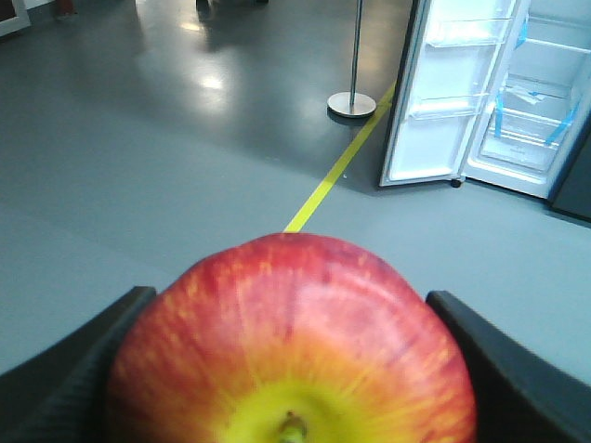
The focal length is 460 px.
the surface at (141, 276) depth from viewpoint = 1.61 m
the surface at (411, 337) depth from viewpoint = 0.09 m
the surface at (220, 213) depth from viewpoint = 1.88 m
the surface at (132, 375) depth from viewpoint = 0.09 m
the surface at (136, 166) depth from viewpoint = 2.11 m
the surface at (28, 273) depth from viewpoint = 1.60 m
the surface at (141, 276)–the surface at (28, 273) distance = 0.39 m
